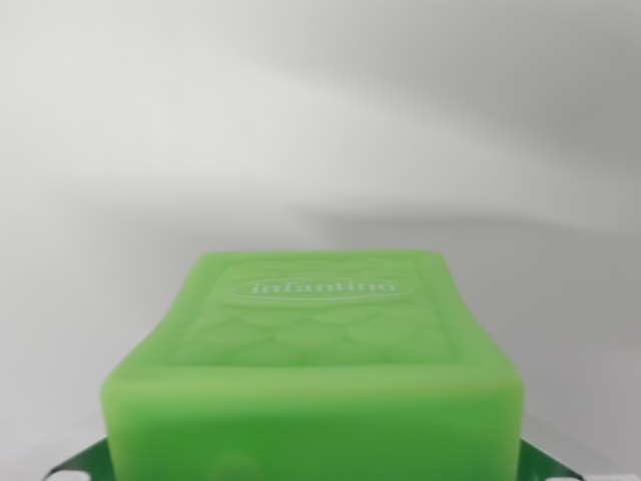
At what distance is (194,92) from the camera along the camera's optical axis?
14.4 cm

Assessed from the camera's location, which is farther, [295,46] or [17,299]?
[17,299]

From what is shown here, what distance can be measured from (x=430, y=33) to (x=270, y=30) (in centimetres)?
4.4

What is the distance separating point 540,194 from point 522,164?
0.011 m

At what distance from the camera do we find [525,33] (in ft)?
0.459

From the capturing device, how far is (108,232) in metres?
0.155

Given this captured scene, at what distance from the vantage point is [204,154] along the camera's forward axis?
14.9 centimetres

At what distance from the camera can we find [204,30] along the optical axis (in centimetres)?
13.9

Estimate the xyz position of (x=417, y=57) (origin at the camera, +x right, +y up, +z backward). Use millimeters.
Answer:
(24, 51, -141)

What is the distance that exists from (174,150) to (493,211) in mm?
97

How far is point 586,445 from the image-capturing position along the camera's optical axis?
17.8 cm

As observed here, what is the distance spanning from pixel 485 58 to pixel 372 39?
3.2 cm

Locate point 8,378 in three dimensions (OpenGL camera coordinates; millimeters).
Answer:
(-106, -45, -169)

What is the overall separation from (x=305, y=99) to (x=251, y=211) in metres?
0.037

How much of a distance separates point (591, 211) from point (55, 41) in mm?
161

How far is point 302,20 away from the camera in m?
0.139

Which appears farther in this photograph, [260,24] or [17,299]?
[17,299]

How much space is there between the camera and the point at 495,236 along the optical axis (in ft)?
0.514

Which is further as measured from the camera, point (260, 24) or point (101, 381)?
point (101, 381)

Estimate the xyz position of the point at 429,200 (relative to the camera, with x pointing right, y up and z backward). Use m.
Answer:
(0.030, 0.012, -0.153)

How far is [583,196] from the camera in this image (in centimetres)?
15.3
